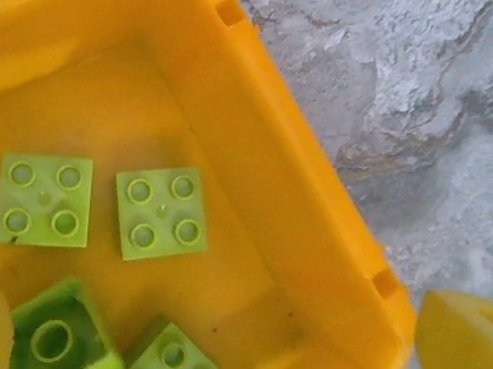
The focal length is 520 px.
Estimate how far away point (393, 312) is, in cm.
14.4
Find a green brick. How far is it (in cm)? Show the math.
Pixel: (45, 189)
Edges: (40, 245), (46, 157)
Apparent size = √((46 − 40)² + (245 − 157)²) = 88 px
True size ≈ 3.1 cm
Distance from the camera = focal length × true size / apparent size = 520 × 3.1 / 88 = 18.3 cm
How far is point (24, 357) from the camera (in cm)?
16.9
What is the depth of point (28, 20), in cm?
14.3
